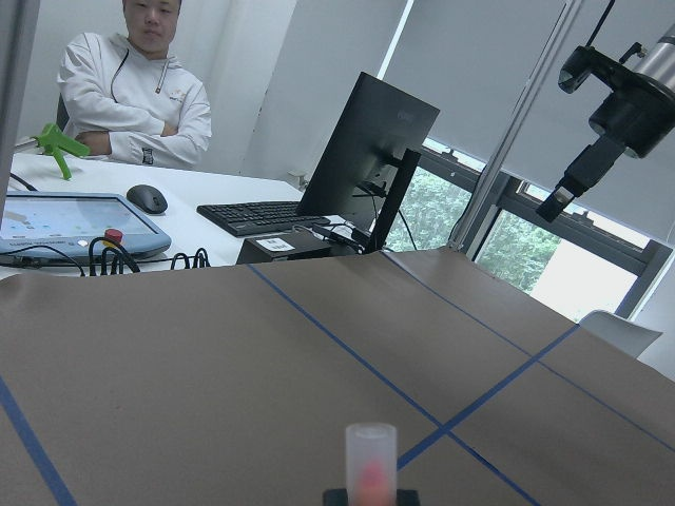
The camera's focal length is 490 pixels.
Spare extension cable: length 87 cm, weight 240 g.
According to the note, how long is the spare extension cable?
87 cm
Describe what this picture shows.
A person in a white hoodie sits with folded arms behind a desk with computer equipment, while a robot arm hangs over a brown work surface at the right.
From the camera, how far is pixel (495, 413) (cm)?
68.1 centimetres.
From where this photo was taken, how far away is pixel (355, 138) (cm)?
105.1 centimetres.
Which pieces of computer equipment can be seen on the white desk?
A monitor, a keyboard and a mouse.
Tell me how far into the scene the seated person at (132, 95) sits, measured from the camera. Measure in cm.
162.4 centimetres.
What's the camera depth reading for pixel (174, 106) (cm)?
170.6 centimetres.
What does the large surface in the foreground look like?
It is a flat brown surface marked with crossing blue lines.
